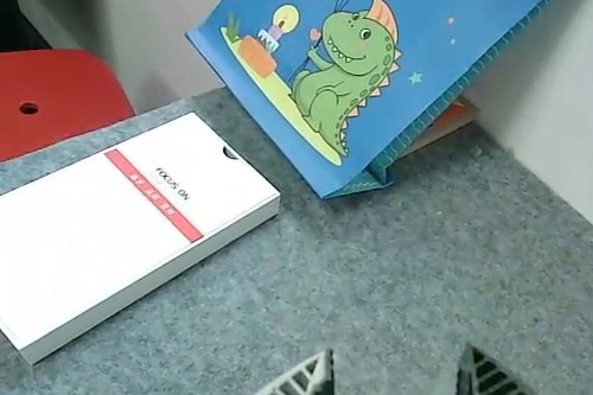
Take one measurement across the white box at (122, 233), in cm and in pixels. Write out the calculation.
Physical size: about 8.5 cm
Endpoints: (79, 163), (155, 287)
Size in the image = sqrt((155 - 79)^2 + (287 - 163)^2) = 145 px
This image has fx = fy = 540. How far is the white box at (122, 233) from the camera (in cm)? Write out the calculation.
Depth = focal length * physical size / size in the image = 540 * 8.5 / 145 = 31.7 cm
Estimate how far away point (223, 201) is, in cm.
32.0
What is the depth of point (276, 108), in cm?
34.1
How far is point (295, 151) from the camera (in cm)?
33.4
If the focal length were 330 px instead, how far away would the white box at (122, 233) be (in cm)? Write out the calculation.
Depth = focal length * physical size / size in the image = 330 * 8.5 / 145 = 19.3 cm
